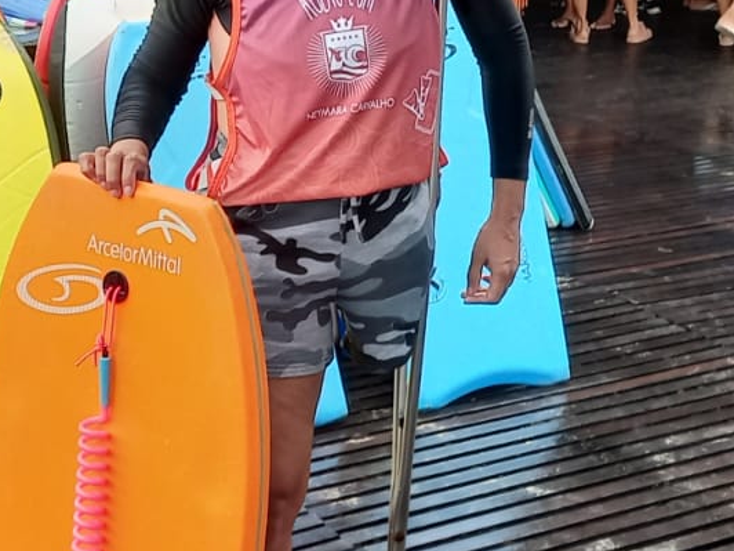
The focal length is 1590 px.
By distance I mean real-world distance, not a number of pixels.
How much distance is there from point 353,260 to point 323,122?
0.21 m

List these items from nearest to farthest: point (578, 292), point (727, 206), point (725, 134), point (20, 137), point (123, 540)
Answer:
point (123, 540) < point (20, 137) < point (578, 292) < point (727, 206) < point (725, 134)

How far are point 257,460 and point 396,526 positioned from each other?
0.56m

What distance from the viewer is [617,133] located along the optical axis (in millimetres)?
6974

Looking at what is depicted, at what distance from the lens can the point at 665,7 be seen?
34.8 ft

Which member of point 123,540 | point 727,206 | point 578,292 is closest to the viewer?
point 123,540

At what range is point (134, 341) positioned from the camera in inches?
85.1

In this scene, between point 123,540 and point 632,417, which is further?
point 632,417

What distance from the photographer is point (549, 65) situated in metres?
8.50

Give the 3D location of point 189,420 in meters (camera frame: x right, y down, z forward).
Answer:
(-0.24, 0.19, 2.12)

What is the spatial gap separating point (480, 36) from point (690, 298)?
8.74ft

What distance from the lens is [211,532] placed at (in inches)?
83.0

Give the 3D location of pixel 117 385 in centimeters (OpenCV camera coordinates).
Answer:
(-34, 15, 219)

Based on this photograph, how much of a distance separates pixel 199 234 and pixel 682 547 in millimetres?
1721

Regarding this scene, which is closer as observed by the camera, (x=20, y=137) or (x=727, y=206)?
(x=20, y=137)

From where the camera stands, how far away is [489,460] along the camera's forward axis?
379 cm

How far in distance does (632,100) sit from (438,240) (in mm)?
3808

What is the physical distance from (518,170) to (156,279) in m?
0.62

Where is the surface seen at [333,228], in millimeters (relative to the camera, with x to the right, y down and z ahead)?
(-48, -67, 2243)

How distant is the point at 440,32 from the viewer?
2.31 meters

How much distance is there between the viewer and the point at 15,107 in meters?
3.53

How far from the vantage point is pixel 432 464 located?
3.76m
